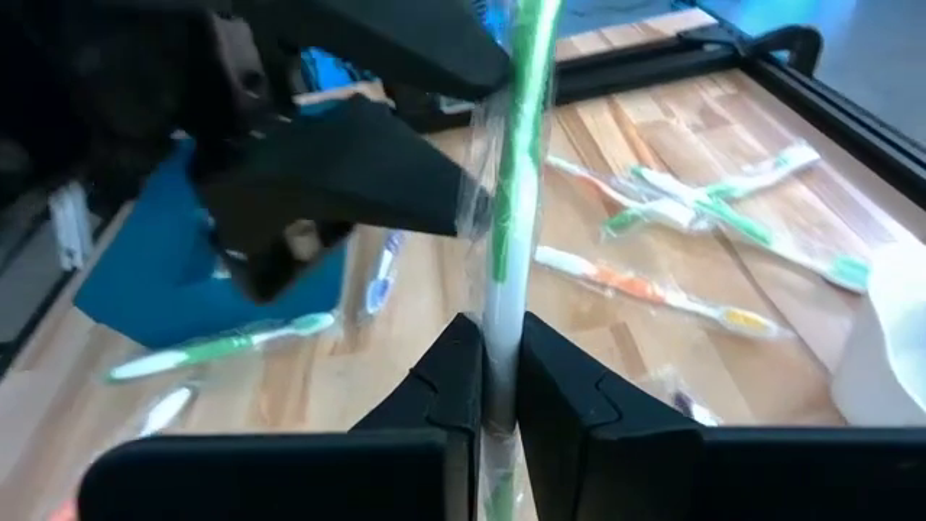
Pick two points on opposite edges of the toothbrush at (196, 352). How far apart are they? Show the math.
Real size ≈ 18.0 cm
Edge pixels: (108, 375), (335, 318)
Size in pixels = sqrt((335 - 108)^2 + (375 - 318)^2) = 234 px
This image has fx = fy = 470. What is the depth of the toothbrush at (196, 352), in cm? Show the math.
Depth = focal length * real size / size in pixels = 470 * 18.0 / 234 = 36.2 cm
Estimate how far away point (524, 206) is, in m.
0.085
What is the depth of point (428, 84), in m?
0.080
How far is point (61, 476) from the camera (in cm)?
30.8
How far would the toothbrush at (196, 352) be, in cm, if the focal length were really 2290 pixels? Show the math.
Depth = focal length * real size / size in pixels = 2290 * 18.0 / 234 = 176.2 cm
